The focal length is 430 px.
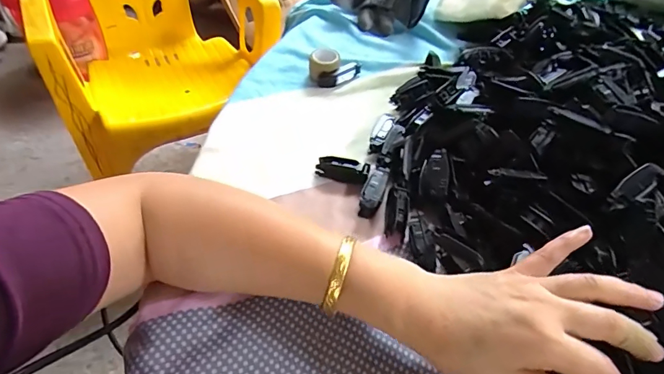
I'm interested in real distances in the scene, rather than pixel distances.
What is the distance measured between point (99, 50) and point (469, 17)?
175.6 cm

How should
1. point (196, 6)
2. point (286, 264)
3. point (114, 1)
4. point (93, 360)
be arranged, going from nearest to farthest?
point (286, 264) → point (93, 360) → point (114, 1) → point (196, 6)

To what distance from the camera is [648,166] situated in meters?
0.32

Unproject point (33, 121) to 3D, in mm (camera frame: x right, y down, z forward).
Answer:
(-1263, -276, 1798)

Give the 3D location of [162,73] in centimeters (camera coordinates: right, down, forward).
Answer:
(-51.7, -34.7, 129.7)

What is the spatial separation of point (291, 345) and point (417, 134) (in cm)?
21.7

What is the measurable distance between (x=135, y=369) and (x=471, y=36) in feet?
1.74

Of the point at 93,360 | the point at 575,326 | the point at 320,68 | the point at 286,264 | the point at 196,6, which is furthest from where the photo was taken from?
the point at 196,6

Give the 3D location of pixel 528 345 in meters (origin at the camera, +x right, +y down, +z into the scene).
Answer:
(0.105, 0.085, 0.228)

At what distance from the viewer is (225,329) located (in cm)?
29.6

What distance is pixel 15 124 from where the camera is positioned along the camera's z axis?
179.4 centimetres

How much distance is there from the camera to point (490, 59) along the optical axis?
480mm

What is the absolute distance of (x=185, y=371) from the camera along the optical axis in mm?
276

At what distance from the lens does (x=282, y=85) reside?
490 millimetres

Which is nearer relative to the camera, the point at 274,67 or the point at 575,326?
the point at 575,326

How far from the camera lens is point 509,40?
51.3 centimetres

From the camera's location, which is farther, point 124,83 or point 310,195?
point 124,83

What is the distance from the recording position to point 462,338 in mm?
240

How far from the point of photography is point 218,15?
222.7 cm

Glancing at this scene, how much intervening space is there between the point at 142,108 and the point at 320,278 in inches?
51.48

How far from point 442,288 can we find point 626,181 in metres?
0.17

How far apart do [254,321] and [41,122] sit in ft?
6.34
